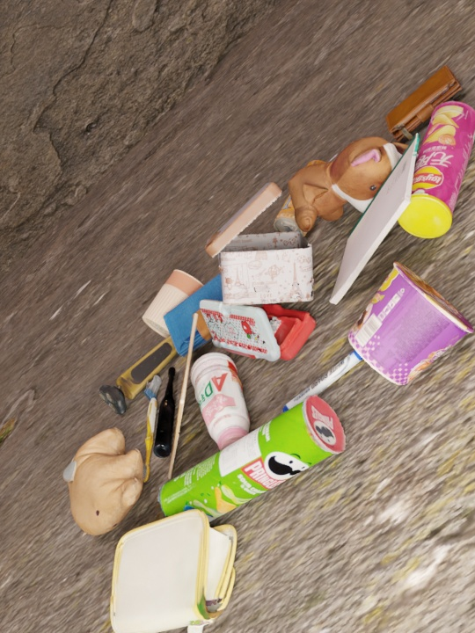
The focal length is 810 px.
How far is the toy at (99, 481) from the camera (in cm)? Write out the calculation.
Edges: (104, 429), (103, 534)
True size across the view ≈ 15.0 cm
Apparent size = √((104 − 103)² + (534 − 429)²) = 105 px
Distance from the camera = focal length × true size ÷ apparent size = 810 × 15.0 ÷ 105 = 115.7 cm
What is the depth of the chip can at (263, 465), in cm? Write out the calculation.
Edges: (163, 513), (339, 418)
True size across the view ≈ 23.3 cm
Apparent size = √((339 − 163)² + (513 − 418)²) = 200 px
Distance from the camera = focal length × true size ÷ apparent size = 810 × 23.3 ÷ 200 = 94.4 cm
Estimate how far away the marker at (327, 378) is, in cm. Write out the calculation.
Edges: (286, 411), (358, 355)
True size across the view ≈ 11.3 cm
Apparent size = √((358 − 286)² + (411 − 355)²) = 91 px
Distance from the camera = focal length × true size ÷ apparent size = 810 × 11.3 ÷ 91 = 100.6 cm
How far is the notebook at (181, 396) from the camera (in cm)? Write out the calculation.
Edges: (196, 312), (168, 478)
True size across the view ≈ 24.6 cm
Apparent size = √((196 − 168)² + (478 − 312)²) = 168 px
Distance from the camera = focal length × true size ÷ apparent size = 810 × 24.6 ÷ 168 = 118.6 cm
